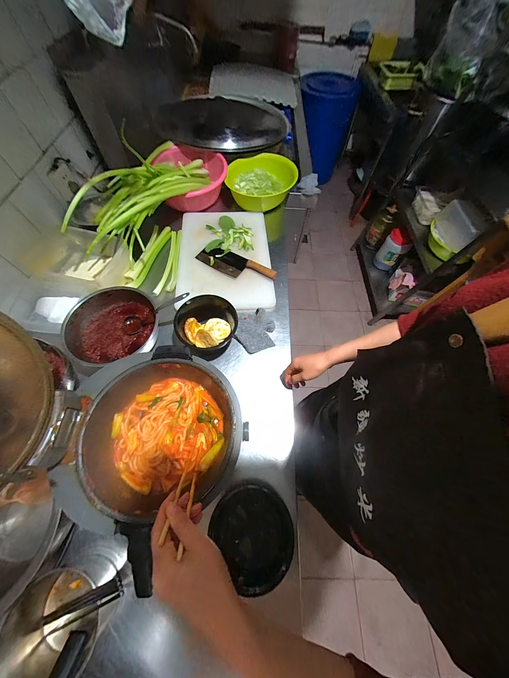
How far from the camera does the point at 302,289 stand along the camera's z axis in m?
1.945

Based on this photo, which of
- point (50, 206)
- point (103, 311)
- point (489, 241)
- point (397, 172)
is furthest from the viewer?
point (397, 172)

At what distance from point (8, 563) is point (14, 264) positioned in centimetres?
70.8

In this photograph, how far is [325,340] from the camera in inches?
66.66

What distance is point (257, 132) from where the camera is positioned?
1101mm

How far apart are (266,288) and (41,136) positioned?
88.6 cm

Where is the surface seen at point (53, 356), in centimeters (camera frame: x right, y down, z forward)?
(-50.3, 4.3, 55.5)

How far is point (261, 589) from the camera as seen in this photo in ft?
1.303

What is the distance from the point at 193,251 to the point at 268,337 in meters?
0.447

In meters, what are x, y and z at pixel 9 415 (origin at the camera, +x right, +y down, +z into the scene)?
(-0.343, 0.107, 0.311)

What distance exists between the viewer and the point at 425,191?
4.863 ft

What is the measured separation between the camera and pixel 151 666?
401mm

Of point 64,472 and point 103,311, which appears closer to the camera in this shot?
point 64,472

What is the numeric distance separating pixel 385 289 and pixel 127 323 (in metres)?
1.888

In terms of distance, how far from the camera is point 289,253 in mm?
1431

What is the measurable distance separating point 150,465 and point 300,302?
1660 millimetres

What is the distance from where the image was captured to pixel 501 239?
102.5cm

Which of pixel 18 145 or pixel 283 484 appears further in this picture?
pixel 18 145

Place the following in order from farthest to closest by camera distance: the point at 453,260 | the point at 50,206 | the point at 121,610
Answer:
1. the point at 453,260
2. the point at 50,206
3. the point at 121,610

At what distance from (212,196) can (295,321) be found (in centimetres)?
110.7

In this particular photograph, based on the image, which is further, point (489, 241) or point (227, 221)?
point (489, 241)

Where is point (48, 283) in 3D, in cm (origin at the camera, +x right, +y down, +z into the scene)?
(-64.1, -17.3, 69.0)

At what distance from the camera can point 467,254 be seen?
1.120 metres
